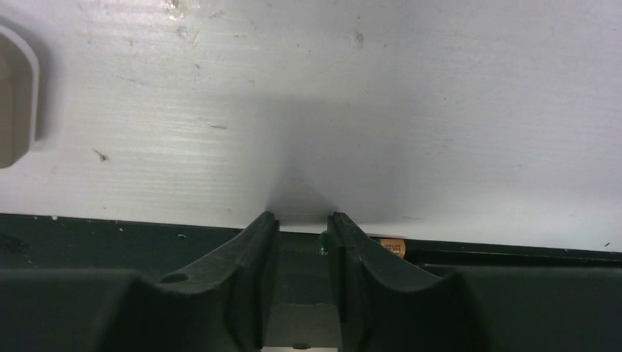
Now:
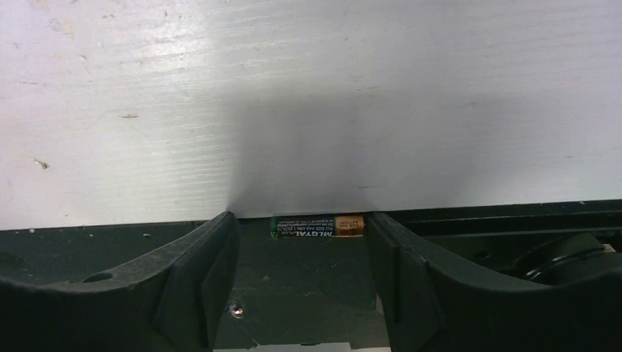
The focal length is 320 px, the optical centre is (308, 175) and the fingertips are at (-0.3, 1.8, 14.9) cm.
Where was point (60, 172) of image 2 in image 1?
[118, 166]
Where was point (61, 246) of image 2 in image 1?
[82, 236]
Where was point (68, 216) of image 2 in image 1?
[106, 209]
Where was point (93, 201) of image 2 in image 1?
[141, 198]
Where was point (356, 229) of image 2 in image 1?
[398, 252]
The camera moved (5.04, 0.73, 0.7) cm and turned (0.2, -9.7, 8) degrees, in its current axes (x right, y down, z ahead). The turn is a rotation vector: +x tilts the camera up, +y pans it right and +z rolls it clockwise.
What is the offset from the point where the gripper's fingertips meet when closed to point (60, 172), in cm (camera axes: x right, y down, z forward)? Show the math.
In image 1: (118, 166)
Lens distortion: small
Without the rotation = (118, 166) rotated by (-0.2, 9.7, -8) degrees = (186, 189)
Disparity in x = 186 − 60 = 126 px
Pixels from centre = 186 − 308 = -122 px
Depth = (focal length × move right − pixels from centre × move ahead) ÷ disparity = (320 × 5.04 − (-122) × 0.7) ÷ 126 = (1612.8 − (-85.4)) ÷ 126 = 1698.2 ÷ 126 = 13.5 cm
Right of the camera = (x − centre x) × depth ÷ focal length = (60 − 308) × 13.5 ÷ 320 = -10.5 cm
Down from the camera = (y − centre y) × depth ÷ focal length = (172 − 175) × 13.5 ÷ 320 = -0.1 cm
From the fingertips = (right, down, depth) − fingertips = (-10.5, -0.1, 13.5) − (-0.3, 1.8, 14.9) = (-10.2, -1.9, -1.4) cm
Would closing now pinch that exact spot? no
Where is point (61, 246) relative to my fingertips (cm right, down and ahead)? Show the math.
In image 1: (82, 236)
Lens distortion: small
Without the rotation = (82, 236) rotated by (-0.2, 9.7, -8) degrees = (164, 256)
Disparity in x = 164 − 61 = 103 px
Pixels from centre = 164 − 308 = -144 px
Depth = (focal length × move right − pixels from centre × move ahead) ÷ disparity = (320 × 5.04 − (-144) × 0.7) ÷ 103 = (1612.8 − (-100.8)) ÷ 103 = 1713.6 ÷ 103 = 16.6 cm
Right of the camera ≈ -13.0 cm
Down from the camera ≈ 3.7 cm
From the fingertips = (right, down, depth) − fingertips = (-13.0, 3.7, 16.6) − (-0.3, 1.8, 14.9) = (-12.7, 1.9, 1.7) cm
Would closing now pinch that exact spot? no
